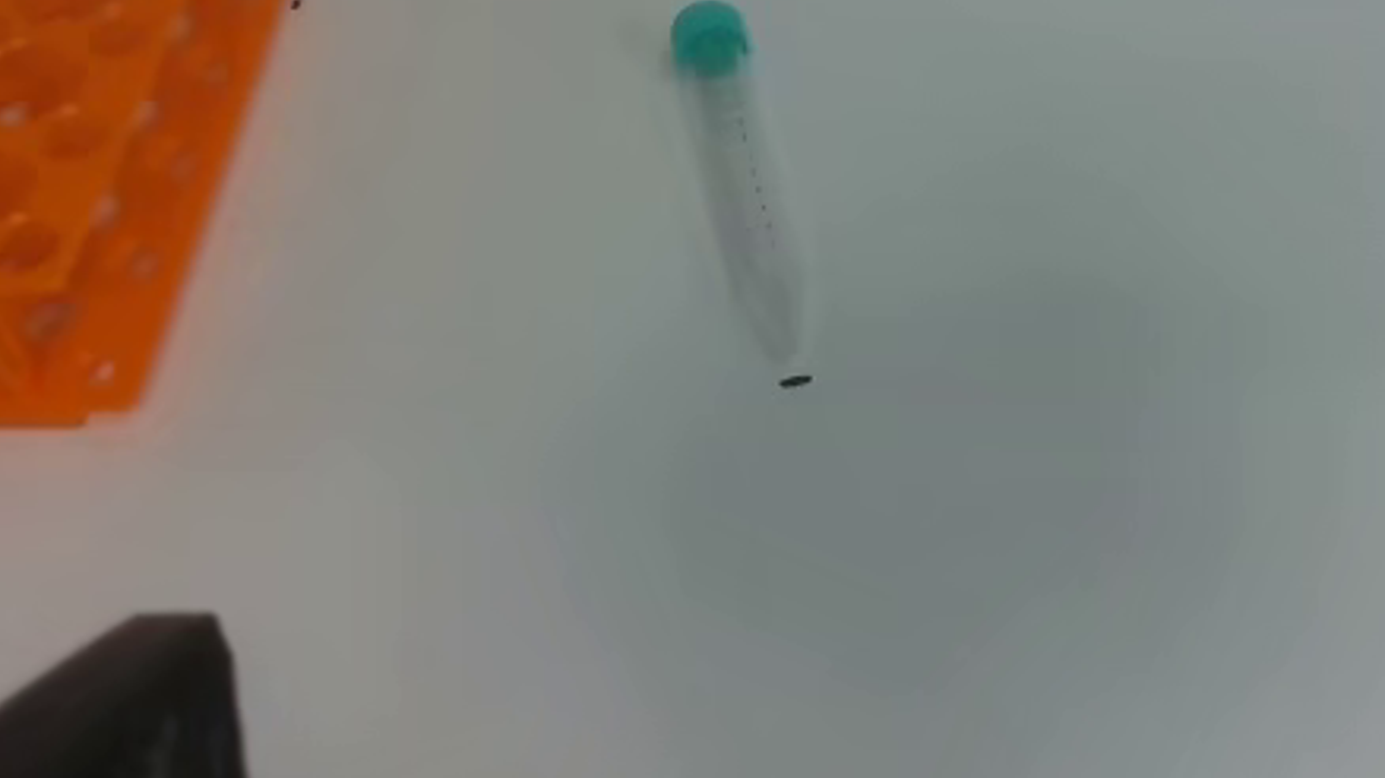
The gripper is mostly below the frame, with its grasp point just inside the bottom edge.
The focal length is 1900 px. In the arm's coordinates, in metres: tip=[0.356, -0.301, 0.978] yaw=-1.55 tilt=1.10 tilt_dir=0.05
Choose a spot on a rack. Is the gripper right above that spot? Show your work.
Rack: pixel (30, 159)
Where the gripper would land: below the image
Offset right in the image ~ -0.221 m
Offset up in the image ~ 0.260 m
Image right, in the arm's axes = (cos(yaw), sin(yaw)) = (cos(-1.55), sin(-1.55)) = (0.021, -1.000)
Image up, in the arm's axes = (-sin(yaw), cos(yaw)) = (1.000, 0.021)
Move = offset right * image right + offset up * image up = -0.221 * (0.021, -1.000) + 0.260 * (1.000, 0.021) = (0.255, 0.226) m
Goal = tip + move = (0.356, -0.301) + (0.255, 0.226) = (0.611, -0.075) m
Distance to move = sqrt(0.255**2 + 0.226**2) = 0.341 m
Lined up (within 0.02 m)? 0.341 >= 0.02, so no
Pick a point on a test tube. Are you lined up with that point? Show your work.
Test tube: pixel (744, 200)
Where the gripper would land: below the image
Offset right in the image ~ -0.059 m
Offset up in the image ~ 0.284 m
Image right, in the arm's axes = (cos(yaw), sin(yaw)) = (cos(-1.55), sin(-1.55)) = (0.021, -1.000)
Image up, in the arm's axes = (-sin(yaw), cos(yaw)) = (1.000, 0.021)
Move = offset right * image right + offset up * image up = -0.059 * (0.021, -1.000) + 0.284 * (1.000, 0.021) = (0.283, 0.065) m
Goal = tip + move = (0.356, -0.301) + (0.283, 0.065) = (0.639, -0.236) m
Distance to move = sqrt(0.283**2 + 0.065**2) = 0.290 m
Lined up (within 0.02 m)? 0.290 >= 0.02, so no
